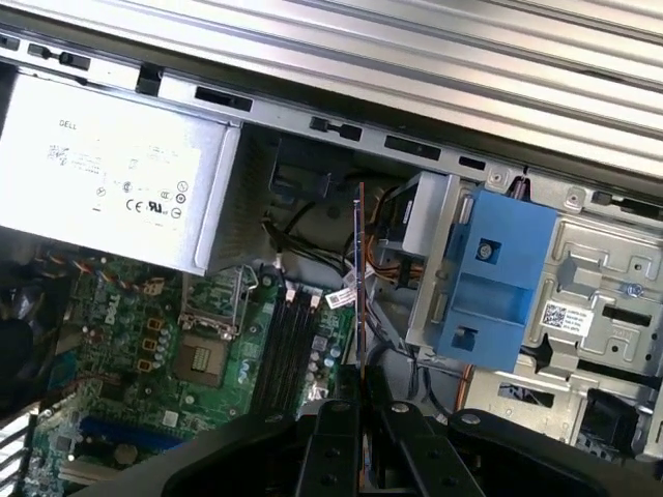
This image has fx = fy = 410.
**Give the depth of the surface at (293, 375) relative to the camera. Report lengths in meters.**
0.346 meters

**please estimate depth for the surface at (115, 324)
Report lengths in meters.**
0.349 meters

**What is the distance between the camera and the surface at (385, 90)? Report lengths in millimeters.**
187 millimeters

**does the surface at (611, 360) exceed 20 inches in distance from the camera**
no

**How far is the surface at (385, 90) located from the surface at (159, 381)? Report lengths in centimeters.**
30.3 centimeters

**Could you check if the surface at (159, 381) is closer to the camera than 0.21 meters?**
no

